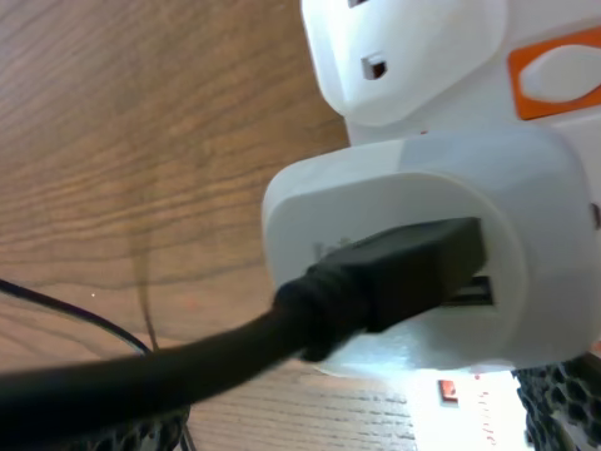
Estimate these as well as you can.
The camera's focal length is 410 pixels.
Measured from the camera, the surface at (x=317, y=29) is 104 millimetres away.
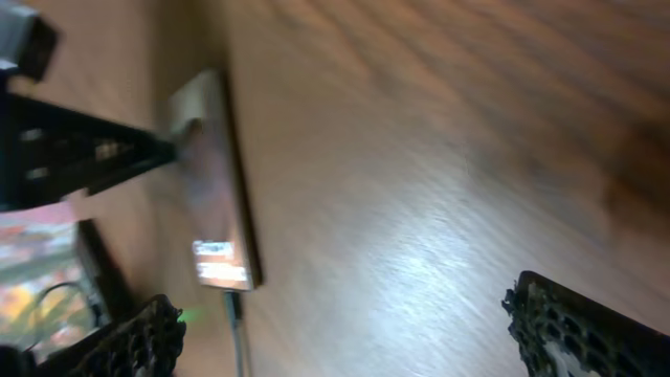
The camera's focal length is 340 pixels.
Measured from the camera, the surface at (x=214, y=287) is 278 millimetres away.
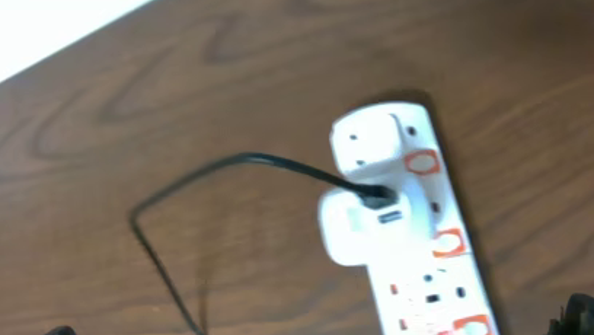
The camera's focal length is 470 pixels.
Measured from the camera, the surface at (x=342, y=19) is 389 millimetres away.
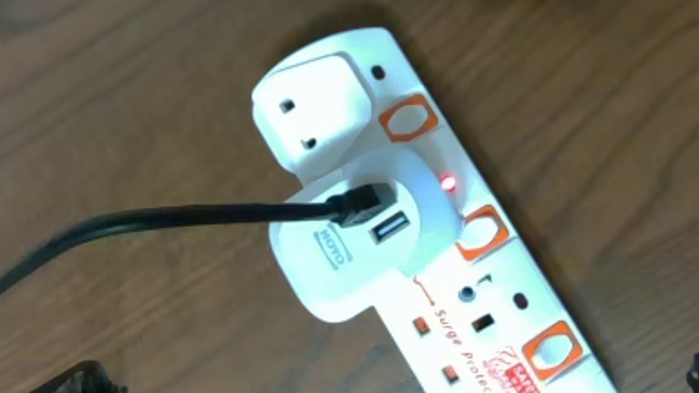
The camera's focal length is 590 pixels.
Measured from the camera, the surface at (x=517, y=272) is 231 millimetres away.
